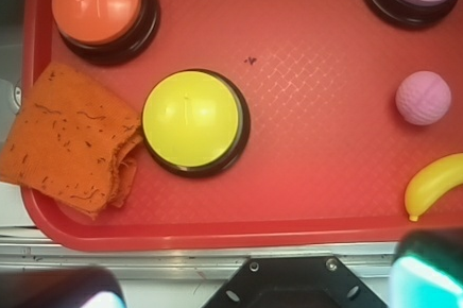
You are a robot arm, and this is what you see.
Q: Teleop here, how wide is the pink ball at [422, 99] so I can set the jaws in m? No need to be exact. Reply in plain English.
A: About 0.04 m across.
Q: Tell me how far into the scene the red tray at [302, 210] sits, measured from the camera. Use m. No need to be exact. Reply in plain English.
A: I'd estimate 0.30 m.
Q: what is distance between the pink ball at [422, 99] and the toy banana at [455, 181]
Use m. No need to be exact. Reply in plain English.
A: Estimated: 0.08 m.
